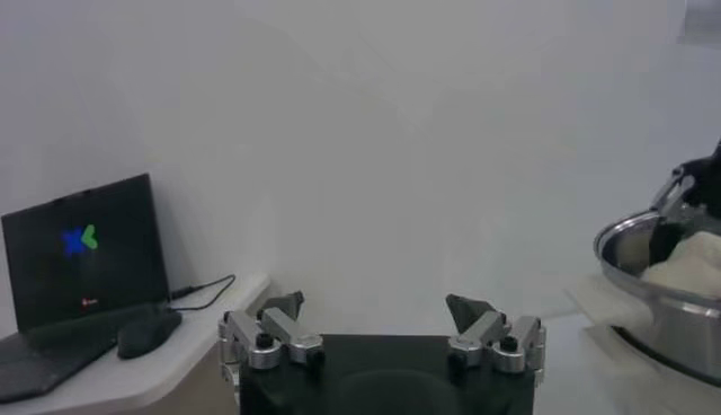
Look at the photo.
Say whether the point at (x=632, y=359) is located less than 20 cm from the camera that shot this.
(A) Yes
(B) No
(B)

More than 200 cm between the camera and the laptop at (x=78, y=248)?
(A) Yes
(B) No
(B)

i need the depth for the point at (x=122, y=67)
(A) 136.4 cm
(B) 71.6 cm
(B)

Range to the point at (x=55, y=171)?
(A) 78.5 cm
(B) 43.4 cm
(A)

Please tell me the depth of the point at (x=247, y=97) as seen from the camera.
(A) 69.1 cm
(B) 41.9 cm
(A)

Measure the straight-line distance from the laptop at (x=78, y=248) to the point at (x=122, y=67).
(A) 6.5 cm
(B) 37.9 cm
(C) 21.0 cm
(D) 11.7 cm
(B)

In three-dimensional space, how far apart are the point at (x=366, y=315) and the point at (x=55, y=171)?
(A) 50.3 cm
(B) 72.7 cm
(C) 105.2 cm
(B)

